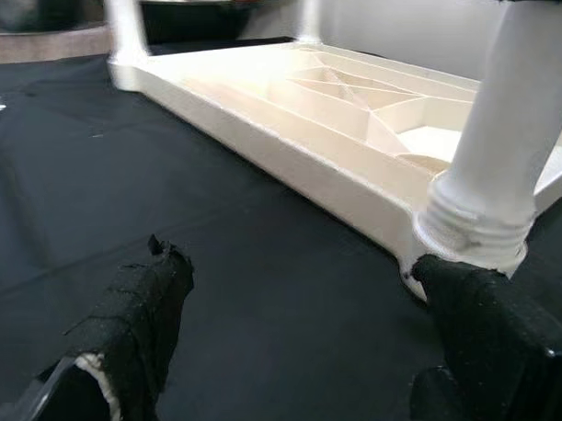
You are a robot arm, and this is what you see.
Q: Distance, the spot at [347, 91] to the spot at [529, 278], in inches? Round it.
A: 11 inches
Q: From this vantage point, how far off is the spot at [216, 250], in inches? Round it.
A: 9 inches
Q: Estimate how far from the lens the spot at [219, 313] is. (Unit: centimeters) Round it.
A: 18 centimeters
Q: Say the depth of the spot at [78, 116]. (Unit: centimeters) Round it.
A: 39 centimeters
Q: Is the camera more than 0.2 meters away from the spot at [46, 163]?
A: Yes
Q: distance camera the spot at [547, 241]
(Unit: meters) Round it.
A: 0.24 meters
